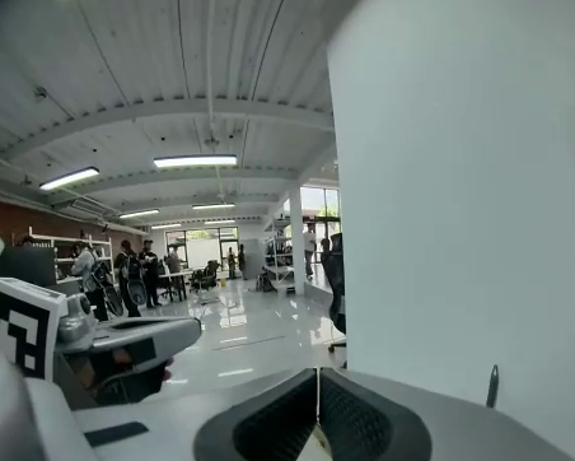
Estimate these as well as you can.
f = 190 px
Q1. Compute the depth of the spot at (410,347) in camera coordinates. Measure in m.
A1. Around 0.509m.

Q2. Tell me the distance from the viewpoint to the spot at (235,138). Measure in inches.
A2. Around 130.9in.

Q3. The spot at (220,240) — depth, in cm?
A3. Around 522.1cm.

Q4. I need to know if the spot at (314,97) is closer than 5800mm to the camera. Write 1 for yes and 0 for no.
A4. 1

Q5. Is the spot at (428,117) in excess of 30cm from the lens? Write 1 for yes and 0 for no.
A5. 1

